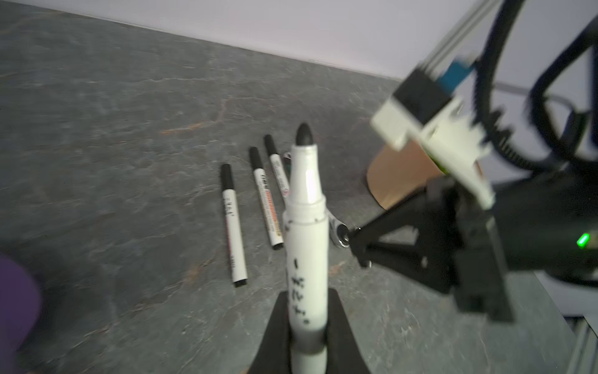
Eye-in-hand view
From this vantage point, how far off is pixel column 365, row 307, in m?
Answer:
0.274 m
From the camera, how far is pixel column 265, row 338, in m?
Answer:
0.058 m
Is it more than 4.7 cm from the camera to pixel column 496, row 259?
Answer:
Yes
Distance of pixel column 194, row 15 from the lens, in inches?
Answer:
14.3 in
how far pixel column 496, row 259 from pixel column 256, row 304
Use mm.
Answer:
206 mm
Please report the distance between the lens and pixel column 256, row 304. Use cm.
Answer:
22.3 cm
